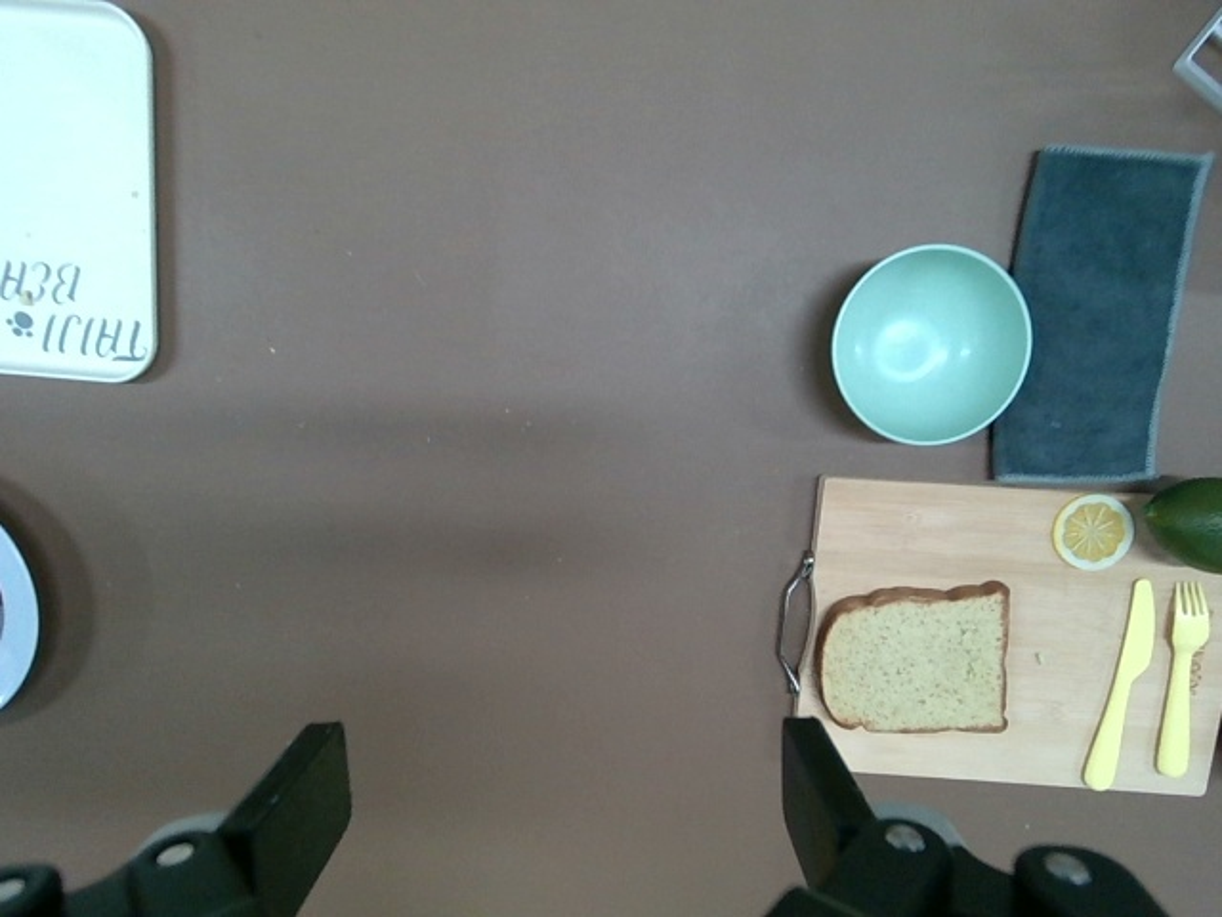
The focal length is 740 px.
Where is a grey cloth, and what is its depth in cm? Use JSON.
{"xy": [1110, 214], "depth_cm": 52.1}
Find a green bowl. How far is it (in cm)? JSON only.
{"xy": [930, 335], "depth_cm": 53.2}
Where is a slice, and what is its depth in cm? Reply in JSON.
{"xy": [909, 660], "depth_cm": 54.9}
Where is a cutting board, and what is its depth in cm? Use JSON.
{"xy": [884, 533], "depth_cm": 55.5}
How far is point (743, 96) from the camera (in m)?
0.520
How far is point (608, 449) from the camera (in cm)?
56.1
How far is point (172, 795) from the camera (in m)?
0.615
